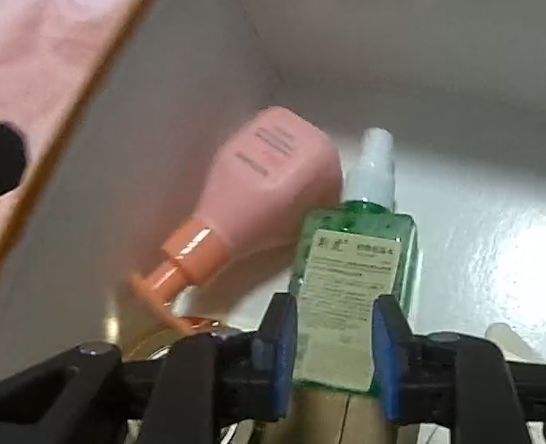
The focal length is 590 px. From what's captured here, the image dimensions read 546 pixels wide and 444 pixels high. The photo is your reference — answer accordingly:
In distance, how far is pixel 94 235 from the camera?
220 millimetres

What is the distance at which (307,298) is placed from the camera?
230 mm

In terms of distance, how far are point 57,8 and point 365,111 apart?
0.197 meters

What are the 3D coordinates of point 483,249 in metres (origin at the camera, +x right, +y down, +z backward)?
(0.089, 0.013, -0.242)

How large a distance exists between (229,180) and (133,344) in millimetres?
81

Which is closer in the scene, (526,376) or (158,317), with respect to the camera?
(526,376)

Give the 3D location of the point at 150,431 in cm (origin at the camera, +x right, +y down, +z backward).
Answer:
(-1.6, 2.7, -7.1)

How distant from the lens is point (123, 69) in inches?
8.26

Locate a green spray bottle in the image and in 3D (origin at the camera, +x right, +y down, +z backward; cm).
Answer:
(355,251), at (3.2, 1.1, -23.2)

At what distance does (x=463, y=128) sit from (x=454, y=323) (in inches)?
3.60

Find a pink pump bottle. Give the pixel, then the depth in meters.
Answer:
[264,179], 0.243 meters

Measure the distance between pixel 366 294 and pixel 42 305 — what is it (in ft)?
0.392

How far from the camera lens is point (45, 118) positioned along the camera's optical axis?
30.5 cm

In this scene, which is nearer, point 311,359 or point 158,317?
point 311,359

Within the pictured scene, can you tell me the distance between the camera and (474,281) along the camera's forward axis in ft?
0.781

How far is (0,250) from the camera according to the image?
0.590 feet

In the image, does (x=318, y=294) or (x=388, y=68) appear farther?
(x=388, y=68)

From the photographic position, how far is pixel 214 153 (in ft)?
0.922

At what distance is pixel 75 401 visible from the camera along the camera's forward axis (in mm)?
79
